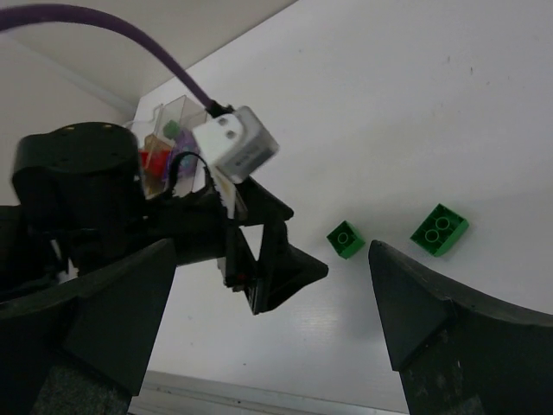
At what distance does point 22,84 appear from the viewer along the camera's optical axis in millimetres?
805

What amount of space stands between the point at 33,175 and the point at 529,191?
1.296 feet

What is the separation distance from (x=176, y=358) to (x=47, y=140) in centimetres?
42.7

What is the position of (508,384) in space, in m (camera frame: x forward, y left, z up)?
(0.060, -0.040, -0.032)

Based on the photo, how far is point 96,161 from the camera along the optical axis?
0.194 metres

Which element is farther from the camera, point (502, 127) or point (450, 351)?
point (502, 127)

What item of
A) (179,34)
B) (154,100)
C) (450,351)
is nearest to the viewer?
(450,351)

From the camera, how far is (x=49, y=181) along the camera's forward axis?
0.190m

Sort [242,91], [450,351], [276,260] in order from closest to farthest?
1. [450,351]
2. [276,260]
3. [242,91]

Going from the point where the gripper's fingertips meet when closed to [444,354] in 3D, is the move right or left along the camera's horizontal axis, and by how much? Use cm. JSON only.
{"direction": "right", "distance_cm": 4.4}

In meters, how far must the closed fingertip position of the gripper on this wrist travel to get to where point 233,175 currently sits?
0.093

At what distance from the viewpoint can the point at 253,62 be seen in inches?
27.13

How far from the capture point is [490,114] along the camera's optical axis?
0.366 meters

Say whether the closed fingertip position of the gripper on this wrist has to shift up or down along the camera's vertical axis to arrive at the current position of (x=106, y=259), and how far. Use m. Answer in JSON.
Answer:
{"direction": "down", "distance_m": 0.020}

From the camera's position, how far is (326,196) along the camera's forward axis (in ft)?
1.508

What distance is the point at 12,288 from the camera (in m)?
0.208

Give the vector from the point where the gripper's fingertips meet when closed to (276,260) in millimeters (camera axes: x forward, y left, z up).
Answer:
(122, 1, -26)

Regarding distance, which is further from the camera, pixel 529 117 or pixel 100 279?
pixel 529 117

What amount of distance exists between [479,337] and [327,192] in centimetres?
39.9

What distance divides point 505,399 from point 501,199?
1.054 feet

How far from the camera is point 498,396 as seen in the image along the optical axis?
64 mm

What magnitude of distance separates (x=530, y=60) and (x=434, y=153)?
0.137 metres

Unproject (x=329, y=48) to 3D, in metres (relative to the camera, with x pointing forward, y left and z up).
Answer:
(0.566, -0.076, 0.261)

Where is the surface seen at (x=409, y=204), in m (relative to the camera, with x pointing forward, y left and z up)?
(0.385, -0.142, 0.000)

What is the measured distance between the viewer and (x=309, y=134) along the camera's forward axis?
521 mm

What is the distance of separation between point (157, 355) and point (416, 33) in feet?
2.064

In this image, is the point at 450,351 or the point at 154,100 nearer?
the point at 450,351
